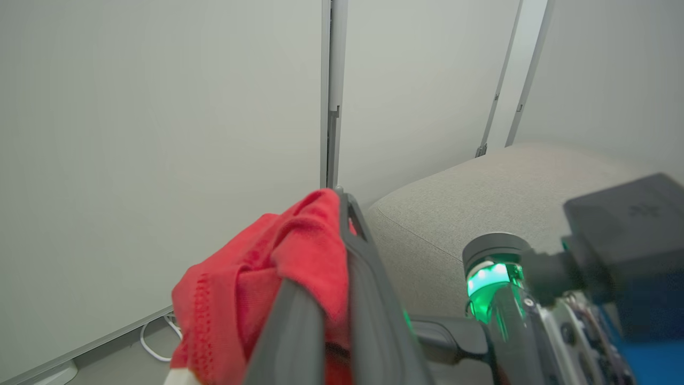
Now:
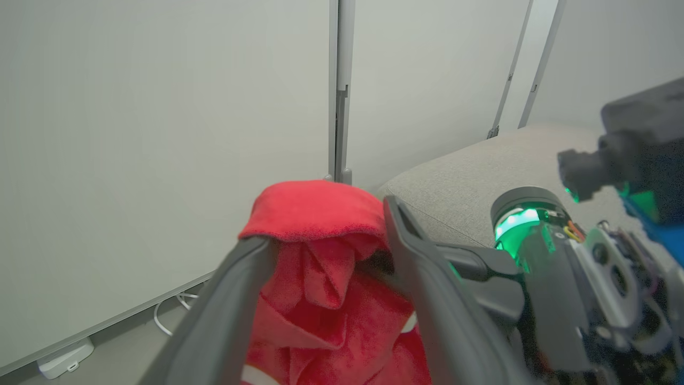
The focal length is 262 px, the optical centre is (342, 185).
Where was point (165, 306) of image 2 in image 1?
[152, 327]
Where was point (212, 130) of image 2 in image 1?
[204, 150]
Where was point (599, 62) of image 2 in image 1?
[580, 84]
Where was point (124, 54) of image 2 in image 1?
[118, 77]
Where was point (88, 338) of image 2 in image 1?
[72, 361]
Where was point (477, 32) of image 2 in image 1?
[464, 54]
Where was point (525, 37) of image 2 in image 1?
[510, 59]
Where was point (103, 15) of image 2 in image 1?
[98, 40]
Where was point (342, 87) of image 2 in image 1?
[333, 108]
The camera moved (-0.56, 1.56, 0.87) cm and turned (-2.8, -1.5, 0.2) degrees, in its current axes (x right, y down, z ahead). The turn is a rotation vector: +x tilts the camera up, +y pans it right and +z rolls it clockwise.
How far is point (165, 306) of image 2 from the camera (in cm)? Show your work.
In image 1: (152, 327)
Lens distortion: too large to triangulate
Depth by eye ≈ 67.2 cm
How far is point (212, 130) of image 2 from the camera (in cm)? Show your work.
In image 1: (204, 150)
Lens distortion: small
Without the rotation = (204, 150) rotated by (2.8, 1.5, -0.2) degrees = (211, 138)
Parallax in y = 138 - 130 = 8 px, too small to triangulate
Depth by eye ≈ 54.6 cm
